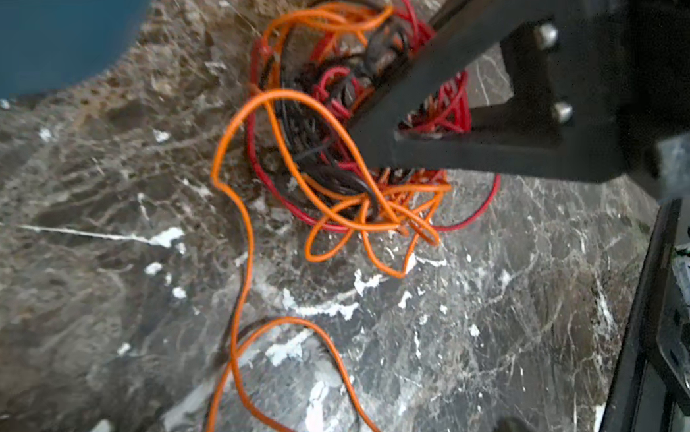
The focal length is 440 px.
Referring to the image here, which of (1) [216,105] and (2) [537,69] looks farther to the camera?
(1) [216,105]

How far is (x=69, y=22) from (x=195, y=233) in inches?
2.67

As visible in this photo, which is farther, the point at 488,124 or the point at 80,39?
the point at 488,124

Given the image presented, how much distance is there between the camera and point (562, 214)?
29.0cm

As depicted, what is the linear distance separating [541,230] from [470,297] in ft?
0.283

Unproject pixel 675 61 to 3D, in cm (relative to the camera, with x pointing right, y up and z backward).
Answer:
(7.5, 3.3, -10.2)

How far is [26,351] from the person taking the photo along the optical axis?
110 millimetres

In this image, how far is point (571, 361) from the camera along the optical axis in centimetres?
24.3

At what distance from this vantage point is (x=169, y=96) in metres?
0.155

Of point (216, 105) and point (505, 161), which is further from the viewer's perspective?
point (216, 105)

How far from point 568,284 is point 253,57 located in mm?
213

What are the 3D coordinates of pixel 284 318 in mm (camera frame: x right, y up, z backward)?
(-21, -33, -153)

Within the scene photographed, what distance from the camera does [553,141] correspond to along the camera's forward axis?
132 millimetres

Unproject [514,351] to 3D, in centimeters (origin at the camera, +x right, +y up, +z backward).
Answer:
(8.1, -6.0, -21.9)

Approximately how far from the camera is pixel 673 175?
0.373ft

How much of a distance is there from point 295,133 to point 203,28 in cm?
6.5

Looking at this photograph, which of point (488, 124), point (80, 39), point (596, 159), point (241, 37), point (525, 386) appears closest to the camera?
point (80, 39)

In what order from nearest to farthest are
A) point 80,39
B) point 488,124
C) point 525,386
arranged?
point 80,39 < point 488,124 < point 525,386

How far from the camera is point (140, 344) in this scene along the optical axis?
12.5cm

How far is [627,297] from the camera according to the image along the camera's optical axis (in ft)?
0.997

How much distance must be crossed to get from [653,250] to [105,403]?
1.244 feet

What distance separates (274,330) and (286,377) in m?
0.014

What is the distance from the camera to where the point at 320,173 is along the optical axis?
150 mm
